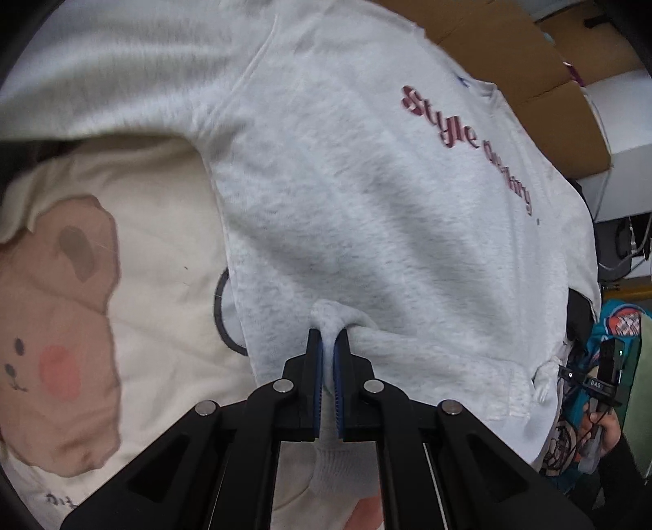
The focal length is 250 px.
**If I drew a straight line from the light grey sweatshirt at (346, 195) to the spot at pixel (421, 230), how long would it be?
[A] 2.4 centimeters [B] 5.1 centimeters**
[B]

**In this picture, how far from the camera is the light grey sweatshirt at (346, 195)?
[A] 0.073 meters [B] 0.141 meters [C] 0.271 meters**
[B]

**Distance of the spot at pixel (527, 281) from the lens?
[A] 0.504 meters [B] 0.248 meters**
[B]

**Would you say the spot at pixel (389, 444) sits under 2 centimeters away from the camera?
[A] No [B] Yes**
[A]

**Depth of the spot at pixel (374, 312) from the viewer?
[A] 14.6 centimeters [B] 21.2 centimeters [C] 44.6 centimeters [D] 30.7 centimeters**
[A]

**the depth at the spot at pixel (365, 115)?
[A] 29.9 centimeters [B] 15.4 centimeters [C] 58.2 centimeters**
[B]

